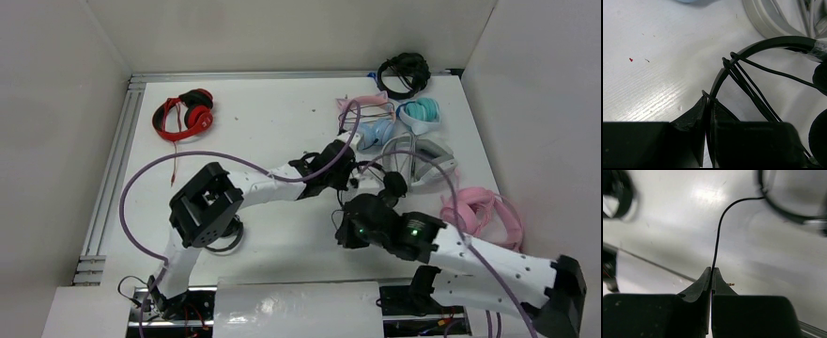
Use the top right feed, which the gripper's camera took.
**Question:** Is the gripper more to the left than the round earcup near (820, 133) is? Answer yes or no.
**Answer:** Yes.

